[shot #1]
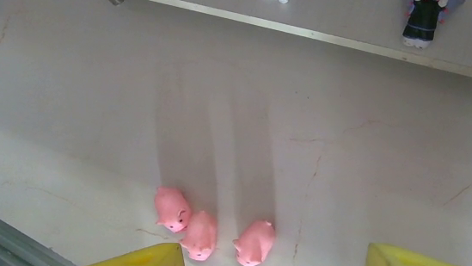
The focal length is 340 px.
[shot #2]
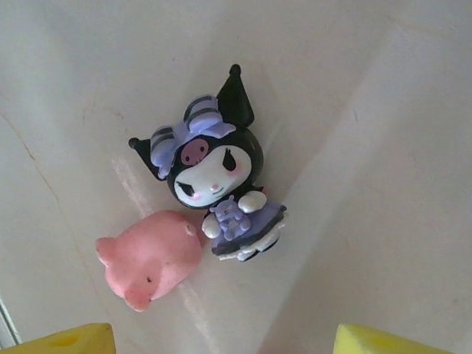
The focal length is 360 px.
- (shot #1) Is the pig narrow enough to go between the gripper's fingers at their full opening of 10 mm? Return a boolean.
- false
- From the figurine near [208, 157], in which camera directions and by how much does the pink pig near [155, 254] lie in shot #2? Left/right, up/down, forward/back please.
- left by 20 mm; down by 35 mm; forward by 13 mm
